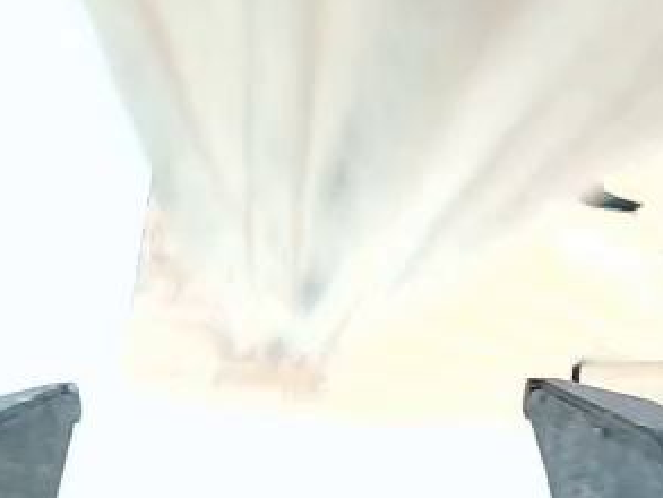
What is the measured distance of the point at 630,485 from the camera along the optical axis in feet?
0.23

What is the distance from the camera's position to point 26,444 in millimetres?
80

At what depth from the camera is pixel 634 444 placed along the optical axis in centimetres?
7.2

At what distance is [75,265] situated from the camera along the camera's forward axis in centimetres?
24.5

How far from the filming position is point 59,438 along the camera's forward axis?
0.09m
